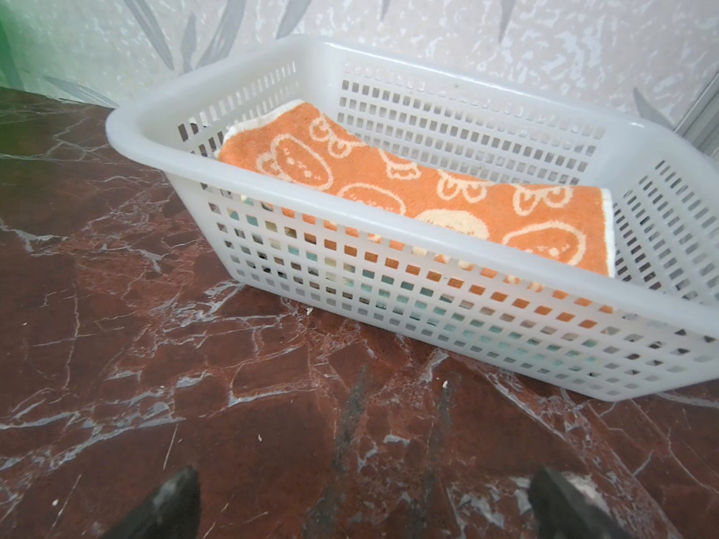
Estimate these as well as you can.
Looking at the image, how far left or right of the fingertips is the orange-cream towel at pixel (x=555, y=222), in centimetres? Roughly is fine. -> That's 14 centimetres to the right.
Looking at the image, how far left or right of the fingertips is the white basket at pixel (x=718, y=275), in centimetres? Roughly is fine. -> That's 21 centimetres to the right.
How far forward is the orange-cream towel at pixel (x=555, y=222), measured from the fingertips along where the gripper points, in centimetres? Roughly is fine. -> 16 centimetres more.
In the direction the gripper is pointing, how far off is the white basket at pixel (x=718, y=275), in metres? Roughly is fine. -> Something like 0.11 metres.
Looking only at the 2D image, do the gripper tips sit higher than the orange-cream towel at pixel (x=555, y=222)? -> No.
